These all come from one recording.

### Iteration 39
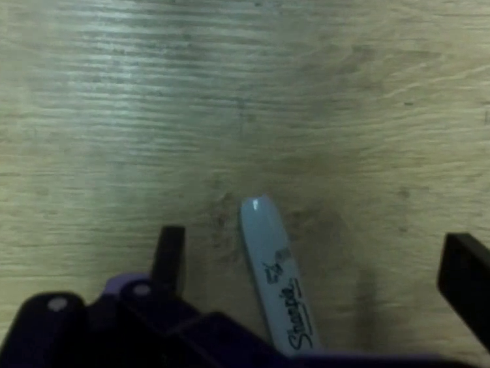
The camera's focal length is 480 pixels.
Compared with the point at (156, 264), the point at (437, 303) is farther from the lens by 4.7 in.

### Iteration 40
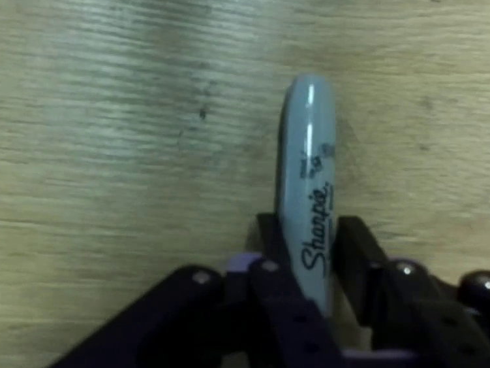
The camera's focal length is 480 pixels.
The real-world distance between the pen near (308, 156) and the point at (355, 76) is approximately 2.0 in.
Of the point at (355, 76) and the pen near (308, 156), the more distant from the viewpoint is the point at (355, 76).
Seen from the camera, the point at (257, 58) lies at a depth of 7.7 in.

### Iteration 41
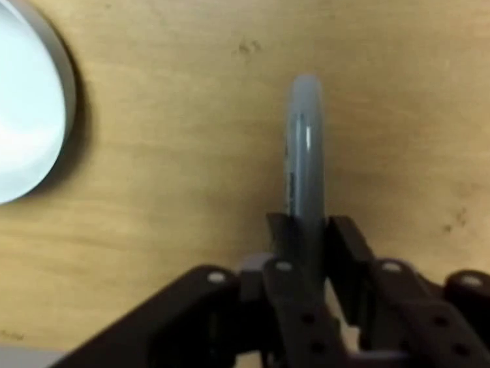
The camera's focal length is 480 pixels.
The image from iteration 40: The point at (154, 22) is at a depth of 7.5 in.
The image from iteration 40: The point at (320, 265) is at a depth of 6.5 in.
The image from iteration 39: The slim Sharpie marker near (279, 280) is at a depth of 8.6 in.
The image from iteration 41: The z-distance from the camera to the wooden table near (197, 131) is 16.7 in.
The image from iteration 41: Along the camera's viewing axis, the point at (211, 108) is 16.4 in out.
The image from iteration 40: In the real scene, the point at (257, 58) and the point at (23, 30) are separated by 3.6 in, point to point.
